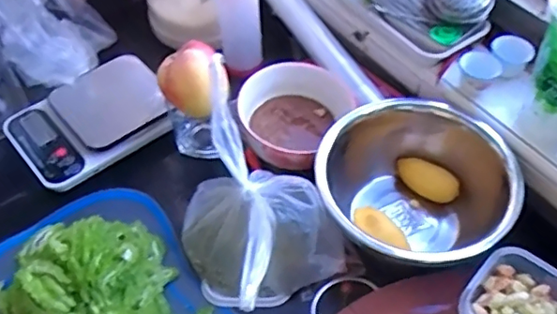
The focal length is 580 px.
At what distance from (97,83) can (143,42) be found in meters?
0.230

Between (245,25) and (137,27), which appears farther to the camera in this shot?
(137,27)

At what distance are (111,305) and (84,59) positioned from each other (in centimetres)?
34.3

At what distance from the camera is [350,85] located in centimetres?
66.3

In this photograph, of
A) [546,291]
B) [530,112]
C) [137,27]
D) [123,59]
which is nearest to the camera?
[546,291]

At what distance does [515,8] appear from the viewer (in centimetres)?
67.7

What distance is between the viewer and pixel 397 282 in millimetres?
523

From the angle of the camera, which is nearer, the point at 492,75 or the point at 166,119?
the point at 492,75

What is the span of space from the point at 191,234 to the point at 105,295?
99mm

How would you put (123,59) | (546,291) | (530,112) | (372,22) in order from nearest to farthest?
(546,291) < (530,112) < (372,22) < (123,59)

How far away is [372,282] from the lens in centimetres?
54.2

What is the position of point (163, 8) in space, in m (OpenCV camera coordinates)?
(-0.160, -0.207, 0.813)

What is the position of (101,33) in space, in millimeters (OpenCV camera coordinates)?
(-249, -175, 823)

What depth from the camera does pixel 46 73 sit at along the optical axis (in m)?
0.718

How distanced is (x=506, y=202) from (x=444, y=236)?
0.314ft

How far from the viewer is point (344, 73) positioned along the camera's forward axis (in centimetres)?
67.4

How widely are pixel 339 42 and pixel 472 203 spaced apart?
0.877 feet

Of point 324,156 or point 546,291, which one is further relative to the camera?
point 324,156

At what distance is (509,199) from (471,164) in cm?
7.7

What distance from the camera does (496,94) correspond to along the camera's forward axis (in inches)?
24.98

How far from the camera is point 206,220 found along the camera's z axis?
22.28 inches

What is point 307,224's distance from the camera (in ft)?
1.658

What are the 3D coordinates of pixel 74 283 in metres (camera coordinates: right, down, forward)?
(-0.188, 0.117, 0.538)
